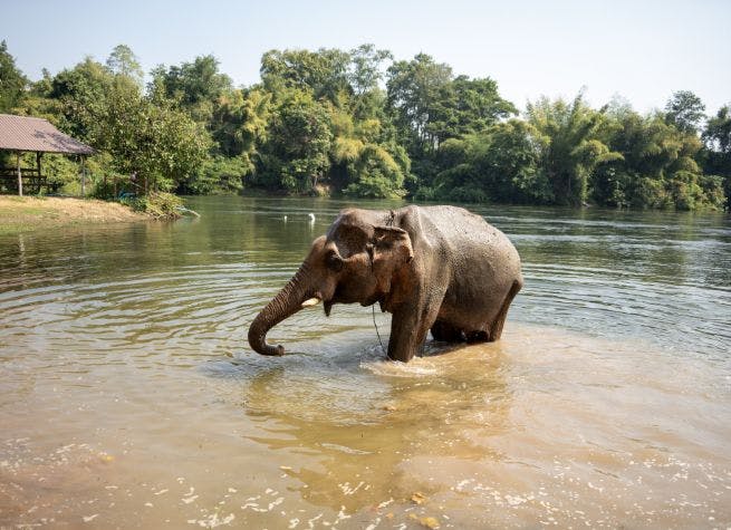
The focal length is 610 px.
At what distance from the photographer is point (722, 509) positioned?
4.54 meters

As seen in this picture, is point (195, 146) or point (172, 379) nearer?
point (172, 379)

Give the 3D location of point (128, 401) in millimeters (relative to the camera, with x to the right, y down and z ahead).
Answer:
(-2482, 1428, 6410)

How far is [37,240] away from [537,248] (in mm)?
17956

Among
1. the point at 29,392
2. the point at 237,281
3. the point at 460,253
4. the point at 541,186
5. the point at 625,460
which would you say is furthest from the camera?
the point at 541,186

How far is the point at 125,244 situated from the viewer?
2041 centimetres

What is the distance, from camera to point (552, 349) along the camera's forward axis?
904cm

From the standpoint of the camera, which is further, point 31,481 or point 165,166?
point 165,166

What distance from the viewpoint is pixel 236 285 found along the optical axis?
13.2 m

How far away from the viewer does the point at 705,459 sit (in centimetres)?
539

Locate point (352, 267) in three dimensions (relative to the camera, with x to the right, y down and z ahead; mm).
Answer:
(-155, 26, 7062)

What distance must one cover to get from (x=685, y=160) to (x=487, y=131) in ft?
75.4

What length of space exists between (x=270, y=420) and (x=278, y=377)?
4.40 feet

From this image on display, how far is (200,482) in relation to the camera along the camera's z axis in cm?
474

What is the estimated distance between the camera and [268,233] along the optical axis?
2648cm

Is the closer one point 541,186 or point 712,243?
point 712,243

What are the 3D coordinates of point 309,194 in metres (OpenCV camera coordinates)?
(-6.71, -8.45, 73.44)

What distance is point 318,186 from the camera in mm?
75062

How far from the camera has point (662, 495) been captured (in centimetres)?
472

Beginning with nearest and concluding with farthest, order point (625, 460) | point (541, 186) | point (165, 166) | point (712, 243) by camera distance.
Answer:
1. point (625, 460)
2. point (712, 243)
3. point (165, 166)
4. point (541, 186)

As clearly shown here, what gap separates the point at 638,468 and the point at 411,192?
247ft

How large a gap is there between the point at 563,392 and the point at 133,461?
474cm

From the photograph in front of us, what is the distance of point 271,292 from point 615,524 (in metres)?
9.04
